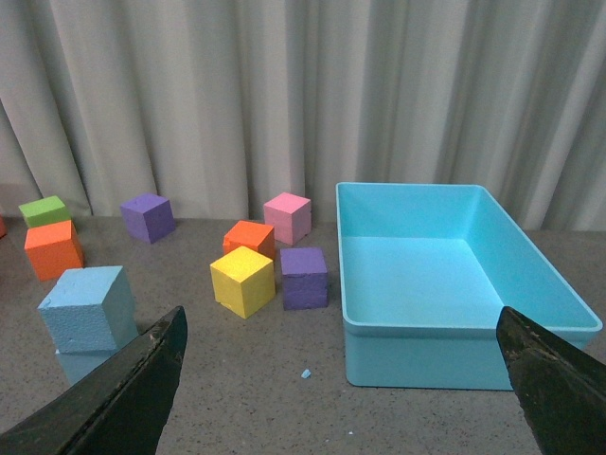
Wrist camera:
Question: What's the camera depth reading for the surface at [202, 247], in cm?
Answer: 63.7

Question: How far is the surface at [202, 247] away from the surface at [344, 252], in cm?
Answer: 23.9

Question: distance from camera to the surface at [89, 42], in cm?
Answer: 55.3

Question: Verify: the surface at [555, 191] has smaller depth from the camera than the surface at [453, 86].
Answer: No.

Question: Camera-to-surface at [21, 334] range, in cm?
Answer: 46.9

